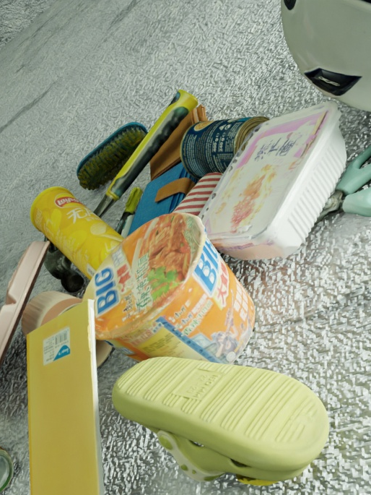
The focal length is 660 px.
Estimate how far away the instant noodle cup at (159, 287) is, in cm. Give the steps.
Edges: (85, 295), (249, 295)
Physical size parallel to the image plane ~ 16.0 cm
Size in pixels = 249 - 85 = 164 px
Depth = focal length * physical size / size in pixels = 660 * 16.0 / 164 = 64.4 cm
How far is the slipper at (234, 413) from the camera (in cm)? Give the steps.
Edges: (112, 404), (328, 431)
Physical size parallel to the image plane ~ 17.6 cm
Size in pixels = sqrt((328 - 112)**2 + (431 - 404)**2) = 218 px
Depth = focal length * physical size / size in pixels = 660 * 17.6 / 218 = 53.3 cm
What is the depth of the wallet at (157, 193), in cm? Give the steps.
Edges: (132, 220), (195, 180)
Physical size parallel to the image plane ~ 10.0 cm
Size in pixels = sqrt((195 - 132)**2 + (220 - 180)**2) = 75 px
Depth = focal length * physical size / size in pixels = 660 * 10.0 / 75 = 88.0 cm
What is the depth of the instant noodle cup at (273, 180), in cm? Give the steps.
Edges: (330, 102), (239, 259)
Physical size parallel to the image plane ~ 18.7 cm
Size in pixels = sqrt((330 - 239)**2 + (259 - 102)**2) = 181 px
Depth = focal length * physical size / size in pixels = 660 * 18.7 / 181 = 68.2 cm
